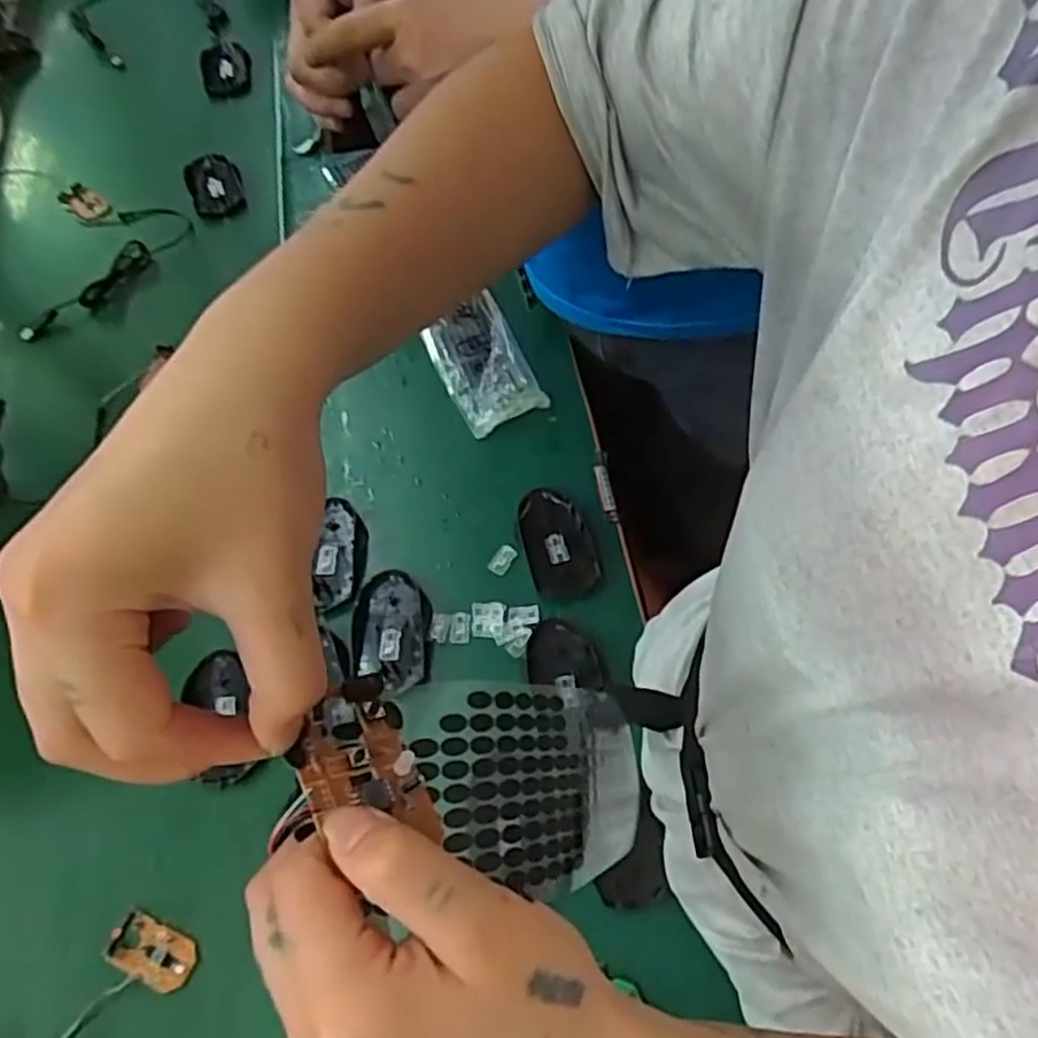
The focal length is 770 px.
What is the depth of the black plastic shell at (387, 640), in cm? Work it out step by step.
Edges: (391, 569), (391, 695)
Actual size ≈ 10.9 cm
Size in pixels = 695 - 569 = 126 px
Distance = focal length * actual size / size in pixels = 770 * 10.9 / 126 = 66.6 cm
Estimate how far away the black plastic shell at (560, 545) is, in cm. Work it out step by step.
Edges: (541, 487), (575, 602)
Actual size ≈ 11.1 cm
Size in pixels = sqrt((575 - 541)^2 + (602 - 487)^2) = 120 px
Distance = focal length * actual size / size in pixels = 770 * 11.1 / 120 = 71.2 cm
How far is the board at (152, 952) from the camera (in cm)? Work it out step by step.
Edges: (112, 932), (192, 977)
Actual size ≈ 6.8 cm
Size in pixels = sqrt((192 - 112)^2 + (977 - 932)^2) = 92 px
Distance = focal length * actual size / size in pixels = 770 * 6.8 / 92 = 56.9 cm
